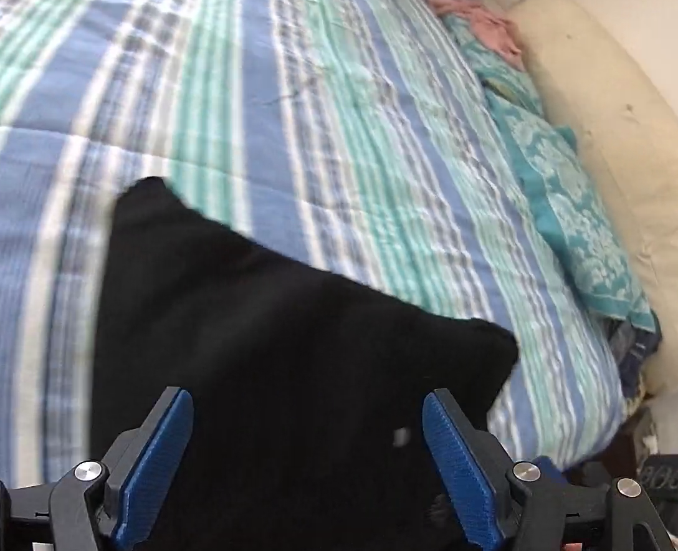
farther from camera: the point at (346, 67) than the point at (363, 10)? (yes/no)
No
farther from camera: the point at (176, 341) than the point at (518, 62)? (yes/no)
No
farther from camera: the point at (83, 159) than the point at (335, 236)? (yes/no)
No
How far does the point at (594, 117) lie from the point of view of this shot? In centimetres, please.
About 104.3 centimeters from the camera.
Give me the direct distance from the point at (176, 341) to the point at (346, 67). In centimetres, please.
Somewhere around 55.8 centimeters.
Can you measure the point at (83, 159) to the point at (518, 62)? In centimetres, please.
Approximately 145.9 centimeters.
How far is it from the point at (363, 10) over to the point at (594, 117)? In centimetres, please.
About 85.8 centimeters, straight-line.
